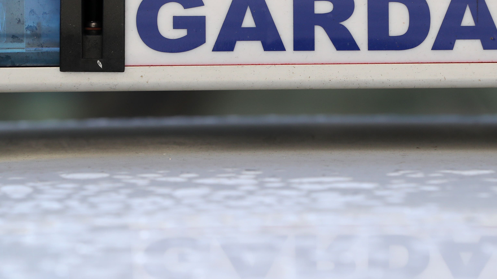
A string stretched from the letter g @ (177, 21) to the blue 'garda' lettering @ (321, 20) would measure 12 centimeters.
